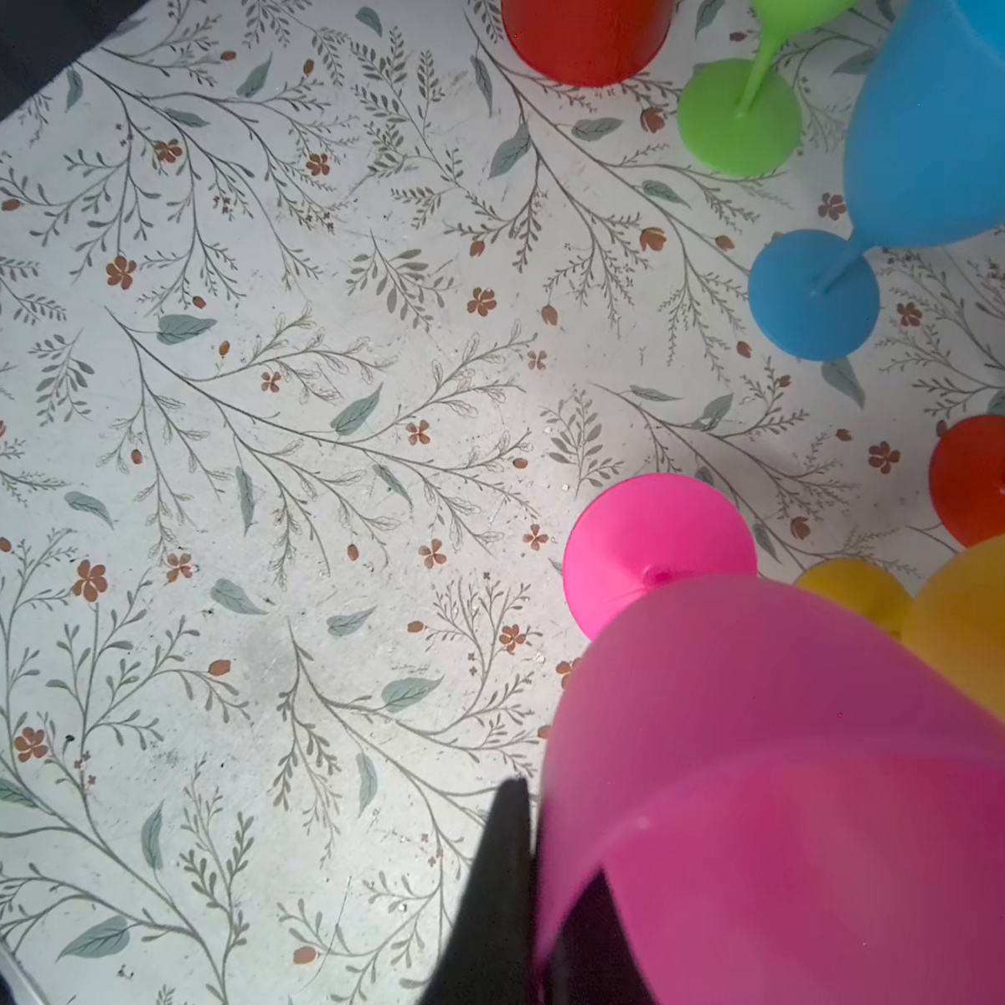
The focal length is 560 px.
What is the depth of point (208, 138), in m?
0.34
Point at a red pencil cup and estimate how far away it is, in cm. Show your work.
Position in the image: (588, 43)
Endpoints: (512, 43), (662, 43)
Size in the image = 662 − 512 = 150 px
Real size ≈ 8.9 cm
Distance = focal length × real size / size in the image = 560 × 8.9 / 150 = 33.2 cm
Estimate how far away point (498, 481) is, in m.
0.30
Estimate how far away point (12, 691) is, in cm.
28.4
